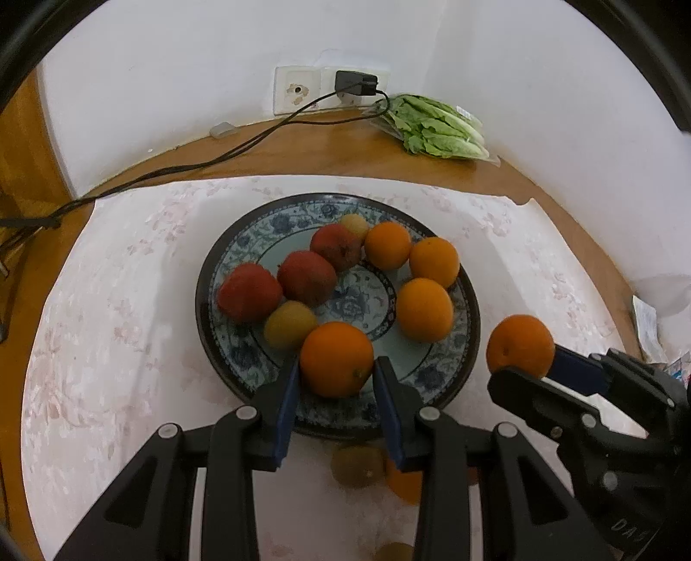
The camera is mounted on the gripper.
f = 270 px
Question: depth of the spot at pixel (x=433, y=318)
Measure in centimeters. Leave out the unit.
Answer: 13.6

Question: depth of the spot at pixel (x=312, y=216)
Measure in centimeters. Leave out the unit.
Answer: 19.6

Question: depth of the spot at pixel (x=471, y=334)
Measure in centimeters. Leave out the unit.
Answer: 14.7

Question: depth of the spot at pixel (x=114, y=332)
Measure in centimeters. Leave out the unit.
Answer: 12.6

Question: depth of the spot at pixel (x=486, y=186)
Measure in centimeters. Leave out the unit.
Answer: 32.9

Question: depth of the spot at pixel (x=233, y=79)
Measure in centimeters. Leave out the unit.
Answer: 26.1

